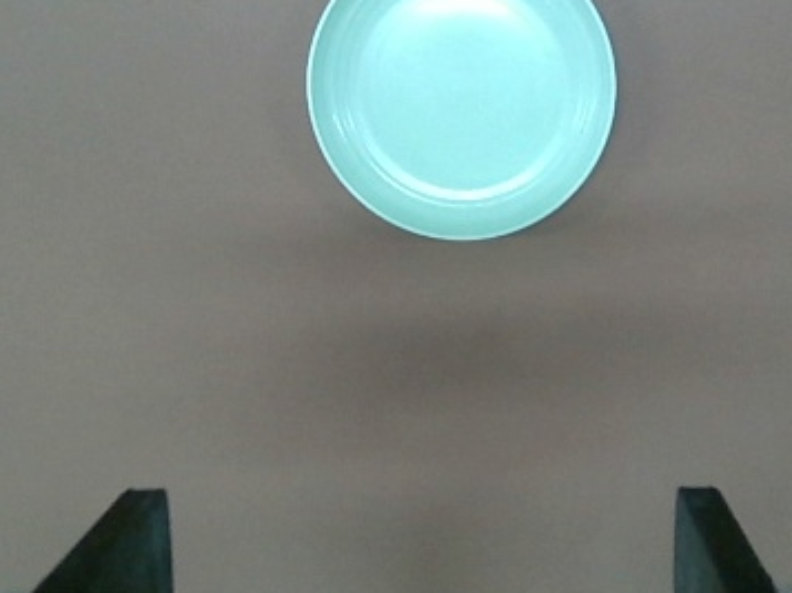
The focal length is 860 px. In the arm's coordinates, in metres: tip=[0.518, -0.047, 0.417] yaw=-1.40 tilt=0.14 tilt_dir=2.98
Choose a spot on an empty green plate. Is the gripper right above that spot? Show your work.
Empty green plate: at (462, 87)
Going straight down, the gripper lands at: (491, 141)
Error right in the image ≈ -0.019 m
Error up in the image ≈ 0.036 m
Image right, in the arm's axes = (cos(yaw), sin(yaw)) = (cos(-1.40), sin(-1.40)) = (0.170, -0.985)
Image up, in the arm's axes = (-sin(yaw), cos(yaw)) = (0.985, 0.170)
Move = error right * image right + error up * image up = -0.019 * (0.170, -0.985) + 0.036 * (0.985, 0.170) = (0.032, 0.025) m
Goal = tip + move = (0.518, -0.047) + (0.032, 0.025) = (0.550, -0.022) m
Length of the move = sqrt(0.032^2 + 0.025^2) = 0.041 m
Lined up (within 0.02 m)? 0.041 >= 0.02, so no
